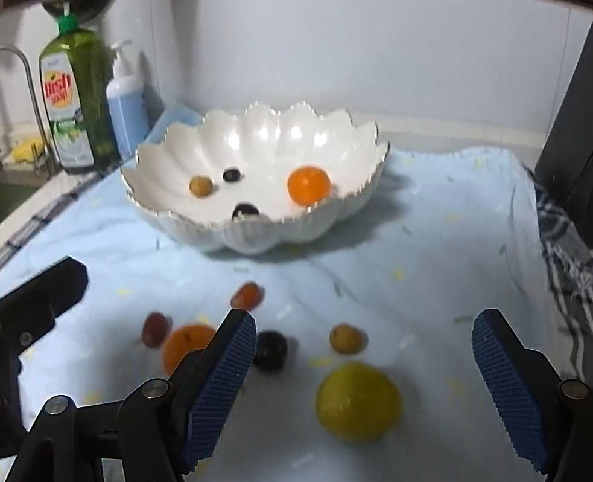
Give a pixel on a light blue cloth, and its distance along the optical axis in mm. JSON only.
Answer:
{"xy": [419, 231], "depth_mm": 355}

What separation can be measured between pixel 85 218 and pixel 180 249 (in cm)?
16.3

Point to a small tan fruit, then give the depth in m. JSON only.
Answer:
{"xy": [347, 337], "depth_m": 0.245}

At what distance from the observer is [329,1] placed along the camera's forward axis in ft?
1.315

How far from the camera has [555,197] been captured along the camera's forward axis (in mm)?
361

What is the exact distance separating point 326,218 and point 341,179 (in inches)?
5.07

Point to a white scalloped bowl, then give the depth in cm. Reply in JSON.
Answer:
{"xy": [352, 151], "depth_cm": 42.5}

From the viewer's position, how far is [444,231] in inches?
13.75

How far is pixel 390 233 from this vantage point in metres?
0.355

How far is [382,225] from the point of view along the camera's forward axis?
14.44 inches

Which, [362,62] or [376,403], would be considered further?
[362,62]

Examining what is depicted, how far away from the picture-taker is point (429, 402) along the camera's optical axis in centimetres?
21.0

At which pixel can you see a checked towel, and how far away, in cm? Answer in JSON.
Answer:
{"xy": [587, 309], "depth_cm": 24.7}

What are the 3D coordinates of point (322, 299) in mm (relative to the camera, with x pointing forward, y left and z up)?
(293, -20, -47)

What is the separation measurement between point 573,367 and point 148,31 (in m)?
0.664

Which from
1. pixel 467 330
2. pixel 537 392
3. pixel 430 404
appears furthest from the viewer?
pixel 467 330

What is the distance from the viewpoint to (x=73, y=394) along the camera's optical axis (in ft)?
0.746

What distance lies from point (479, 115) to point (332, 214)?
0.297 m

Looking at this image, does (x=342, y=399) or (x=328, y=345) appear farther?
(x=328, y=345)

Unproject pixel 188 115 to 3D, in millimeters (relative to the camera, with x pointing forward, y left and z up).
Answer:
(531, 171, 186)

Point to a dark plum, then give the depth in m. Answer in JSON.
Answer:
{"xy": [269, 350], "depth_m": 0.239}

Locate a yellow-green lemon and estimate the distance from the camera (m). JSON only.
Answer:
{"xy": [357, 401], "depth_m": 0.181}

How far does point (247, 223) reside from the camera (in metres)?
0.273
